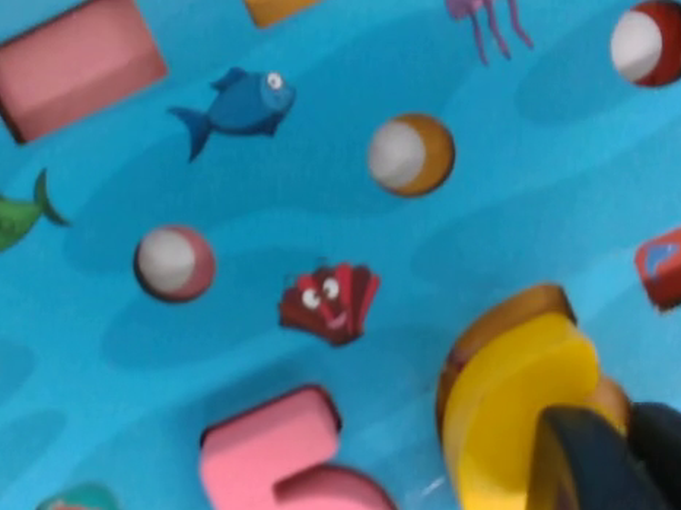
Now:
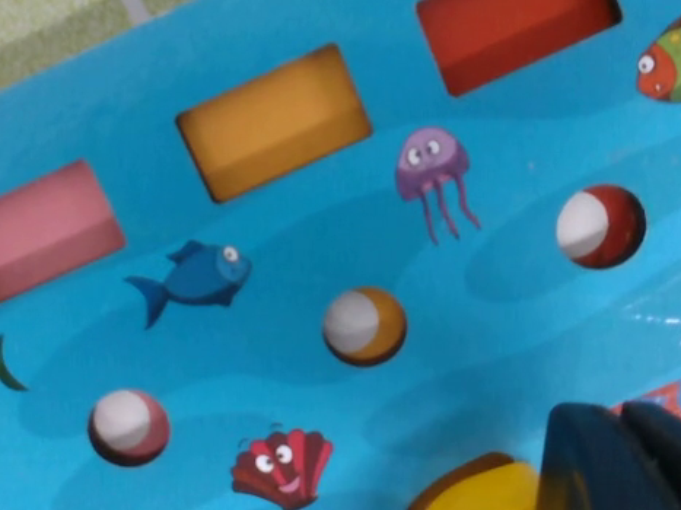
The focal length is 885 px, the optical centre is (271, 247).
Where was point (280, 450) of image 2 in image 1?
[327, 285]
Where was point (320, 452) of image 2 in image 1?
[367, 286]
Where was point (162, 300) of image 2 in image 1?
[205, 132]
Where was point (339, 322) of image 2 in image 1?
[384, 152]
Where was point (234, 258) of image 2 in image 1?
[277, 85]
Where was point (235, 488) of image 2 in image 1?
[282, 324]
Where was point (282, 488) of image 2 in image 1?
[328, 324]
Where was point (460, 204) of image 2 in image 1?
[510, 22]
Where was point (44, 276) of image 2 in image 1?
[86, 110]
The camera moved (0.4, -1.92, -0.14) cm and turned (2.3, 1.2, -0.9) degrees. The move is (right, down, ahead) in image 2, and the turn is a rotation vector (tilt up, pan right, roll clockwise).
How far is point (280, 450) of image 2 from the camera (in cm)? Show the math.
Same point in image 1: (327, 285)
Lens distortion: small
Without the rotation = (327, 285) rotated by (-2.3, -1.2, 0.9) degrees = (308, 321)
Disparity in y = 321 - 450 = -129 px
Pixels from centre = 321 - 247 = 74 px
Depth = (focal length * move down - pixels from centre * move ahead) / disparity = (885 * (-1.92) - 74 * (-0.14)) / (-129) = (-1699.2 - (-10.36)) / (-129) = -1688.84 / (-129) = 13.1 cm
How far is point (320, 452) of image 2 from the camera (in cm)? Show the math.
Same point in image 1: (367, 286)
Lens distortion: small
Without the rotation = (367, 286) rotated by (-2.3, -1.2, 0.9) degrees = (348, 323)
Disparity in y = 323 - 452 = -129 px
Pixels from centre = 323 - 247 = 76 px
Depth = (focal length * move down - pixels from centre * move ahead) / disparity = (885 * (-1.92) - 76 * (-0.14)) / (-129) = (-1699.2 - (-10.64)) / (-129) = -1688.56 / (-129) = 13.1 cm
